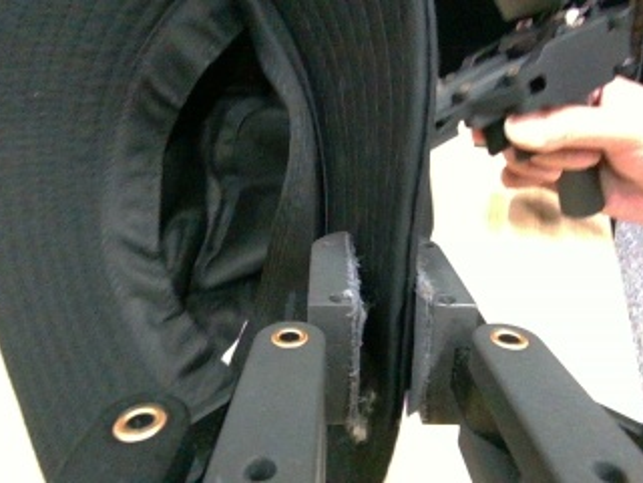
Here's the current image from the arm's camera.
* **point (589, 133) depth from viewpoint:** 19.9 cm
* **point (611, 365) camera depth:** 23.2 cm
* **farther from camera (point (441, 178) vs point (429, 373)):** Point (441, 178)
* **lens-to-point (577, 329) distance:** 24.7 cm
* **closer to viewer point (501, 300) vs point (527, 208):** Point (501, 300)
* **line length point (527, 208) to point (589, 133):** 11.6 cm
